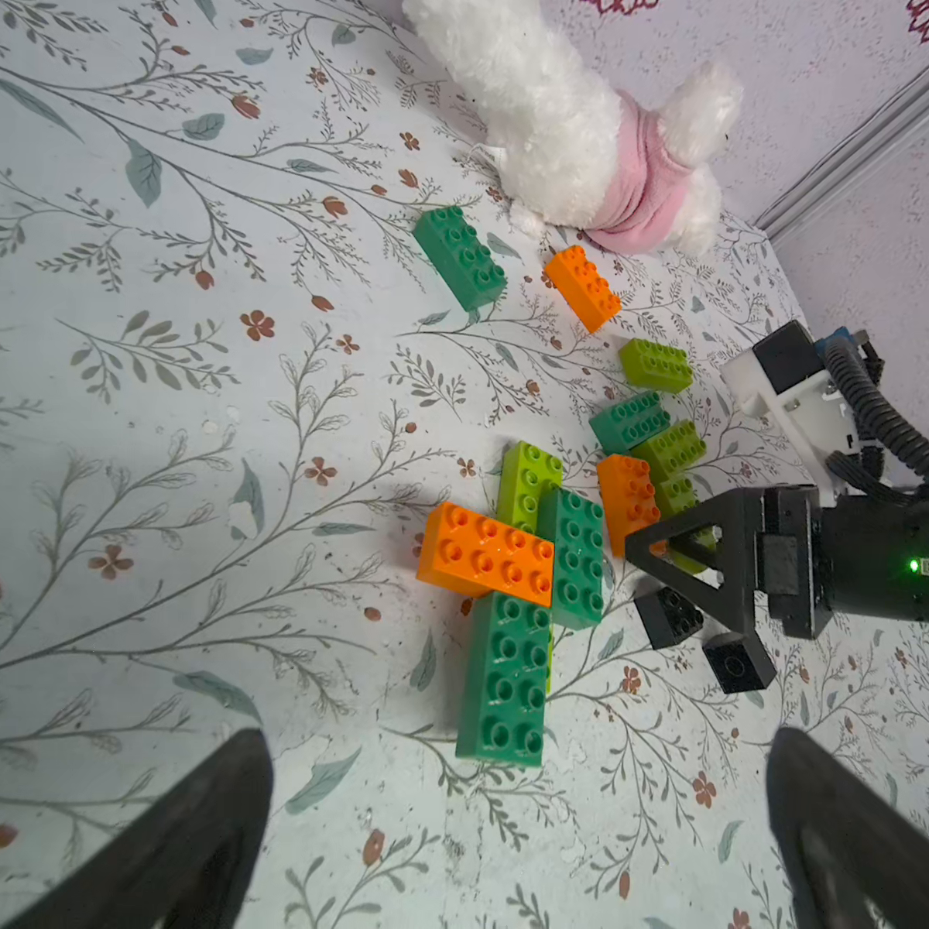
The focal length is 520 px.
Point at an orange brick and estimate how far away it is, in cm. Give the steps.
Pixel: (487, 556)
Edges: (423, 538), (553, 580)
Apparent size = sqrt((553 - 423)**2 + (580 - 538)**2) = 137 px
Real size ~ 6.7 cm
Distance = focal length * real size / apparent size = 520 * 6.7 / 137 = 25.4 cm
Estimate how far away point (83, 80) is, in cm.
26.5
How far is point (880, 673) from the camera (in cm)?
46.7
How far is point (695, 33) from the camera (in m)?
0.552
